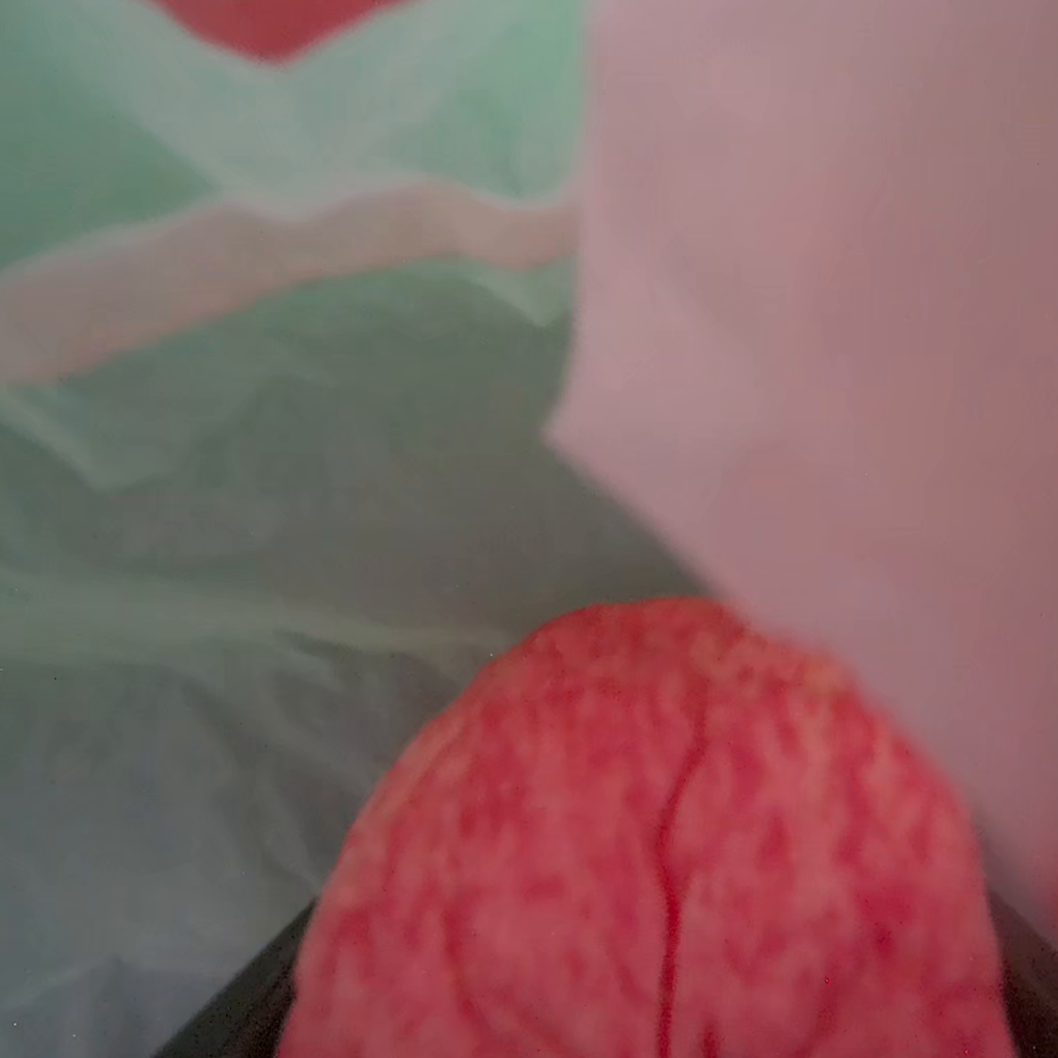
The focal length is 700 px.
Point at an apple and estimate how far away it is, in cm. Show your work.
Pixel: (649, 786)
Opposite edges: (329, 883), (982, 883)
Apparent size = 982 - 329 = 653 px
Actual size: about 6.6 cm
Distance = focal length * actual size / apparent size = 700 * 6.6 / 653 = 7.1 cm
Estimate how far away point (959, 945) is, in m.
0.066
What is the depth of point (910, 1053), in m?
0.061
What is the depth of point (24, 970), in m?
0.117
